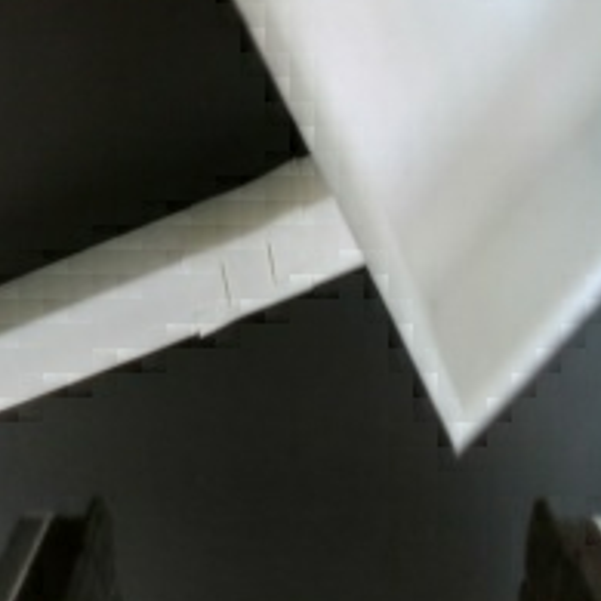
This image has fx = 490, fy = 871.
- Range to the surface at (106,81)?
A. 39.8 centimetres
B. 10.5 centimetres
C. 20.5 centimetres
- C
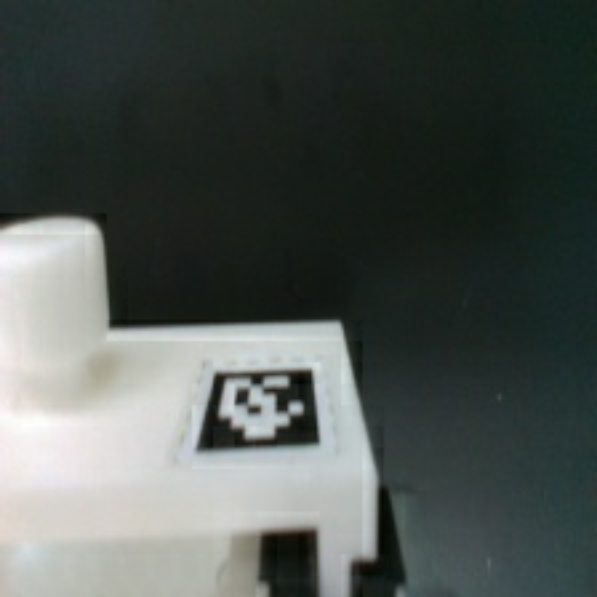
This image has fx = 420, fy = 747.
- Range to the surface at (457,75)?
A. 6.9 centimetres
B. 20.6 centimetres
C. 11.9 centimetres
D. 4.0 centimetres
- C
